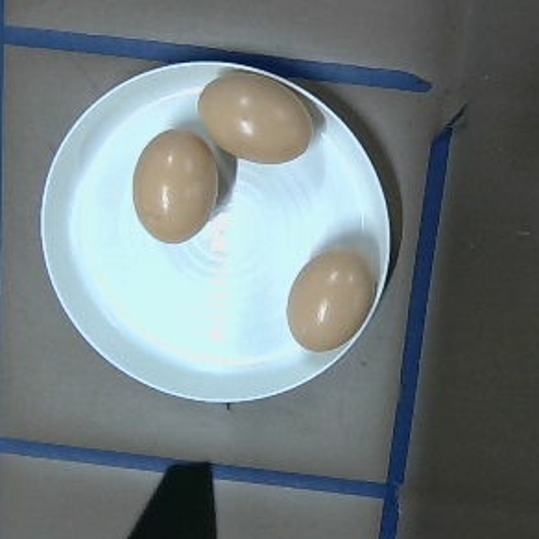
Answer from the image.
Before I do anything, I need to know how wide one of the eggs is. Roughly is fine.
Probably around 6 centimeters.
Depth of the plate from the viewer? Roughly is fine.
47 centimeters.
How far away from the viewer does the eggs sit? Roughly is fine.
About 41 centimeters from the camera.
